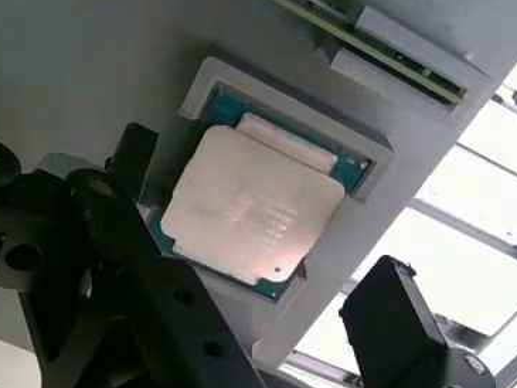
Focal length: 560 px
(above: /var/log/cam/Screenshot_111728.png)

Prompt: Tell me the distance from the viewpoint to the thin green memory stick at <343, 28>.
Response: About 12.8cm

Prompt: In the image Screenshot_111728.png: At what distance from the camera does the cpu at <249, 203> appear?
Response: About 15.9cm

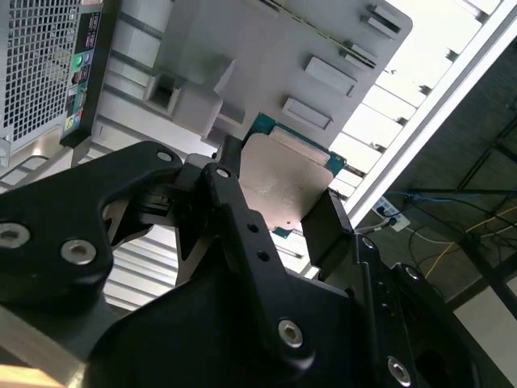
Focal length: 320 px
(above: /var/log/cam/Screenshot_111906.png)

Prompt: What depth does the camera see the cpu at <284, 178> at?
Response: About 14.3cm

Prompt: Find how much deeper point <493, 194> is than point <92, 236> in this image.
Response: About 126.7cm

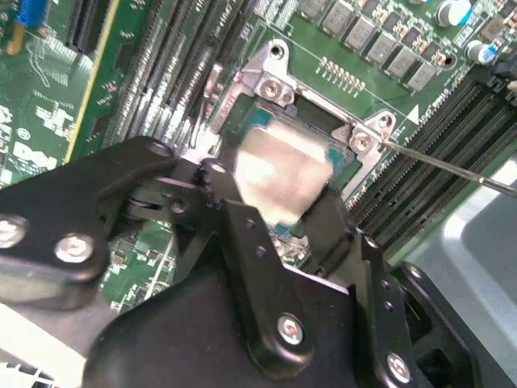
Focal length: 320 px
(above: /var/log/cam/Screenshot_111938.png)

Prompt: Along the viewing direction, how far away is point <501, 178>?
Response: About 15.4cm

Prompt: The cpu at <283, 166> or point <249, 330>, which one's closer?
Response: Point <249, 330>

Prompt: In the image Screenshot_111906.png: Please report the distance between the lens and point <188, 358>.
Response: About 5.6cm

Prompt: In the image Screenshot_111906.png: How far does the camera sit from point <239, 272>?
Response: About 7.3cm

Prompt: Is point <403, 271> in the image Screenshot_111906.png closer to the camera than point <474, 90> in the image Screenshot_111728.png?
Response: Yes

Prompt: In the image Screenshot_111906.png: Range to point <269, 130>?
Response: About 13.7cm

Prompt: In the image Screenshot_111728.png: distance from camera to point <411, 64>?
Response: About 13.5cm

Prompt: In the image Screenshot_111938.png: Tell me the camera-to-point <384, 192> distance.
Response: About 15.9cm

